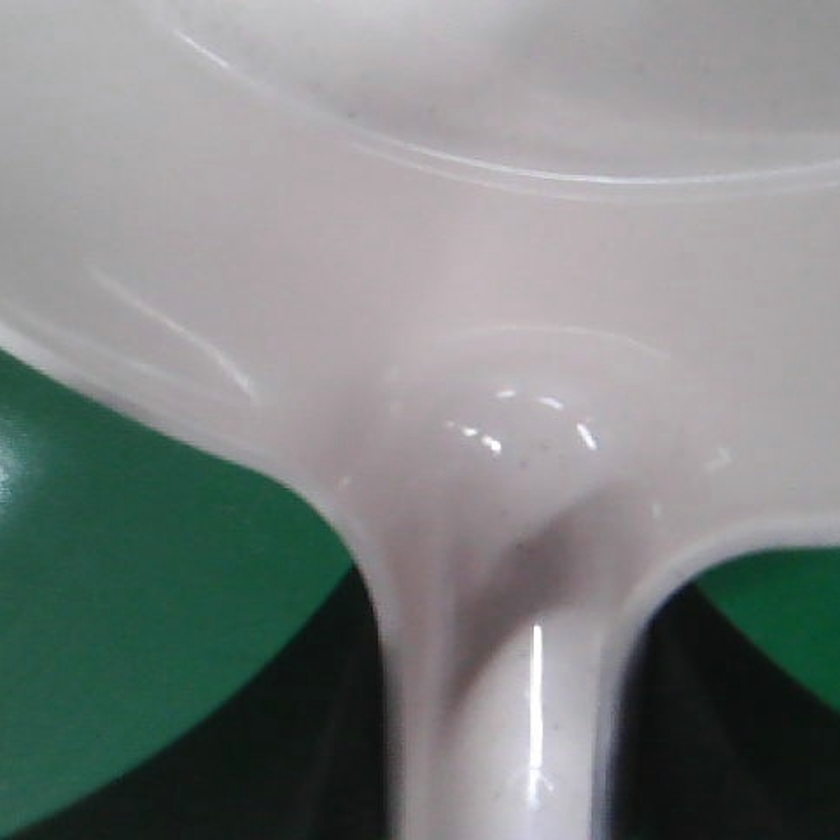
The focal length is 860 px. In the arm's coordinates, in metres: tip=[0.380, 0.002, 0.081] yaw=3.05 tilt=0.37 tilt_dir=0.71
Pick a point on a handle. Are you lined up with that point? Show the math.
Handle: at (497, 702)
Where the gripper would land: (509, 597)
Offset right in the picture ≈ 0.003 m
Offset up in the picture ≈ 0.001 m
Picture right, in the arm's axes = (cos(yaw), sin(yaw)) = (cos(3.05), sin(3.05)) = (-0.996, 0.091)
Picture up, in the arm's axes = (-sin(yaw), cos(yaw)) = (-0.091, -0.996)
Move = offset right × picture right + offset up × picture up = 0.003 × (-0.996, 0.091) + 0.001 × (-0.091, -0.996) = (-0.003, -0.001) m
Target = tip + move = (0.380, 0.002) + (-0.003, -0.001) = (0.377, 0.001) m
Distance to move = √((-0.003)² + (-0.001)²) = 0.003 m
Lined up (within 0.02 m)? 0.003 < 0.02, so yes
